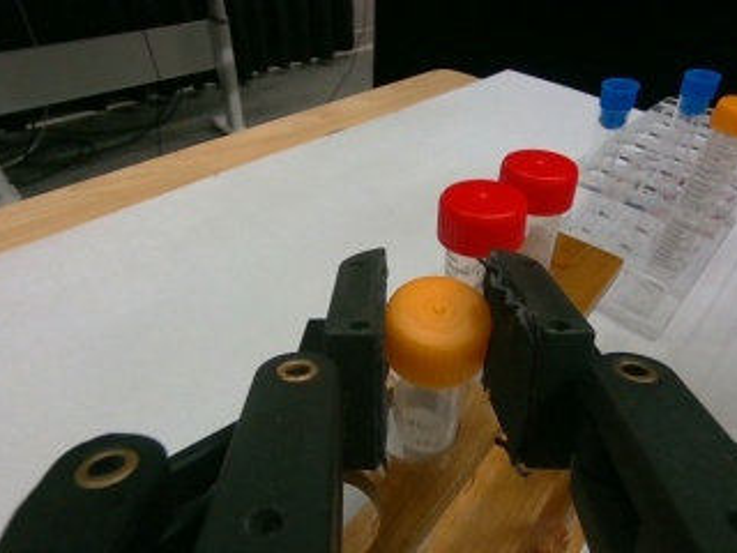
Q: How far away from the viewer does the orange-capped tube at (436,335) sit? Answer in mm.
A: About 80 millimeters.
Q: Which is nearer in depth, the point at (528,187) or the point at (500,478)?
A: The point at (528,187).
Q: How far back from the lens is the point at (148,77)? Answer in mm.
A: About 1610 millimeters.
Q: What's the straight distance from the orange-capped tube at (436,335) over to the point at (277,109)? Answer in mm.
A: About 2142 millimeters.
Q: ok so the point at (404,302) and the point at (277,109), which one is further away from the camera in this shot
A: The point at (277,109).
